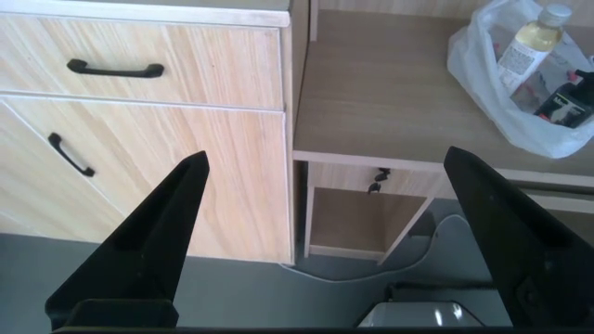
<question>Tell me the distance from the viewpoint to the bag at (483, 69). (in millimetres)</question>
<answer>540 mm from the camera.</answer>
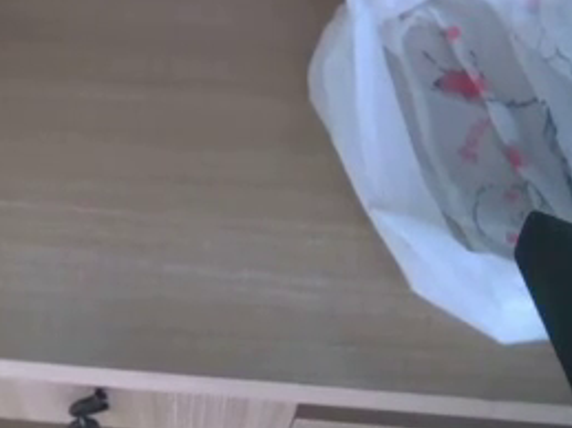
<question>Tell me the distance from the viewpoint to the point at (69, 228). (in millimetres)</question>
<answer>503 mm from the camera.</answer>
